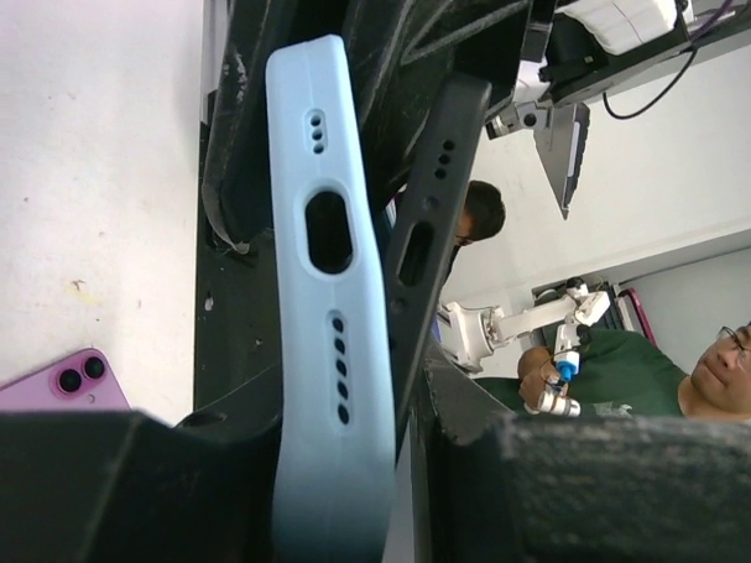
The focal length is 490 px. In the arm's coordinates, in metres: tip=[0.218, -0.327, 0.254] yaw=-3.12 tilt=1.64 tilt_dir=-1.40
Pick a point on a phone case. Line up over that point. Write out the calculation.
Phone case: at (337, 463)
Spot straight below the gripper: left of the picture
Error right in the picture ≈ -0.049 m (measured parallel to the ground, though from here the point appears right of the landing spot)
Error up in the picture ≈ -0.071 m
Picture right, in the arm's axes = (cos(yaw), sin(yaw)) = (cos(-3.12), sin(-3.12)) = (-1.000, -0.022)
Picture up, in the arm's axes = (-sin(yaw), cos(yaw)) = (0.022, -1.000)
Move = error right · picture right + error up · picture up = -0.049 · (-1.000, -0.022) + (-0.071) · (0.022, -1.000) = (0.047, 0.072) m
Target = tip + move = (0.218, -0.327) + (0.047, 0.072) = (0.265, -0.255) m
Distance to move = √(0.047² + 0.072²) = 0.086 m
Lined up before moving (within 0.02 m)? 0.086 ≥ 0.02, so no
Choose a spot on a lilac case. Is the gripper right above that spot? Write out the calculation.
Lilac case: at (69, 384)
Spot straight below the gripper: left of the picture
Error right in the picture ≈ 0.033 m
Error up in the picture ≈ 0.070 m
Picture right, in the arm's axes = (cos(yaw), sin(yaw)) = (cos(-3.12), sin(-3.12)) = (-1.000, -0.022)
Picture up, in the arm's axes = (-sin(yaw), cos(yaw)) = (0.022, -1.000)
Move = error right · picture right + error up · picture up = 0.033 · (-1.000, -0.022) + 0.070 · (0.022, -1.000) = (-0.031, -0.071) m
Target = tip + move = (0.218, -0.327) + (-0.031, -0.071) = (0.187, -0.398) m
Distance to move = √((-0.031)² + (-0.071)²) = 0.077 m
Lined up (within 0.02 m)? 0.077 ≥ 0.02, so no
